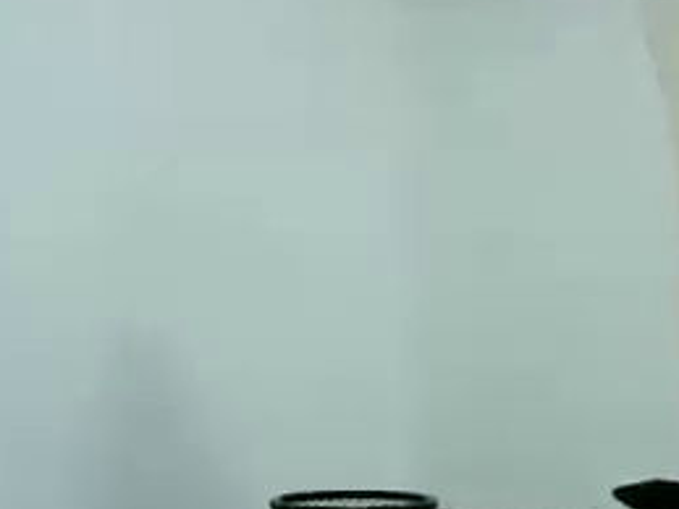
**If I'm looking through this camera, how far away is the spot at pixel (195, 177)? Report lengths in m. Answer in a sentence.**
Its depth is about 0.767 m.

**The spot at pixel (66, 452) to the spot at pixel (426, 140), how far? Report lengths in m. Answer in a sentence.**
It's about 0.843 m.

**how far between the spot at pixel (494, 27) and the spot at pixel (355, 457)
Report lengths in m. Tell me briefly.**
Close to 0.873 m.

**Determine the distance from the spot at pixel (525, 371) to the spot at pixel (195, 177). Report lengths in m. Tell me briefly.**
About 0.576 m, straight-line.

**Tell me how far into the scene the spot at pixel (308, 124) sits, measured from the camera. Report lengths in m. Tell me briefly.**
0.937 m from the camera.

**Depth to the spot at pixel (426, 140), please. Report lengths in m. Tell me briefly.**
About 1.091 m from the camera.

